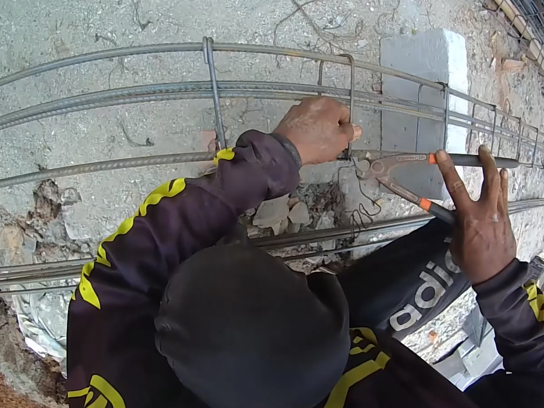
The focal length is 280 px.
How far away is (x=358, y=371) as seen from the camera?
20.9cm

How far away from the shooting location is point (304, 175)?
0.602 meters

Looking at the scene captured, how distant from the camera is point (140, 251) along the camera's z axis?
234 mm

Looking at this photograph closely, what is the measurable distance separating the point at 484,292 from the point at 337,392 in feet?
0.662

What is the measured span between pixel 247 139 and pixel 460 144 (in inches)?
17.19

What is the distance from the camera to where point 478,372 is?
49.03 inches

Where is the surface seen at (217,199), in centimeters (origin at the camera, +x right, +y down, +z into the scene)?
(-5.1, -0.4, 25.8)

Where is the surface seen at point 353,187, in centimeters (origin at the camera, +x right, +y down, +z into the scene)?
(19.4, -4.1, 64.8)

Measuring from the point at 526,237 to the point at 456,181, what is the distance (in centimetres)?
188.3

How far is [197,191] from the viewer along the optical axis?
25.7 centimetres

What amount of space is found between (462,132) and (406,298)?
1.133ft

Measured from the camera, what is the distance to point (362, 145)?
2.051 ft

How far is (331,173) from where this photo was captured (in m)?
0.618

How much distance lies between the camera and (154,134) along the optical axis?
17.58 inches

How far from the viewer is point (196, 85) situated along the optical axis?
0.875 feet

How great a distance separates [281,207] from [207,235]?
416mm

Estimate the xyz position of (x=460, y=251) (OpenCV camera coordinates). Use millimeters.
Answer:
(215, 52, 263)

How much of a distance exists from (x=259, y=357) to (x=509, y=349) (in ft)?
1.157
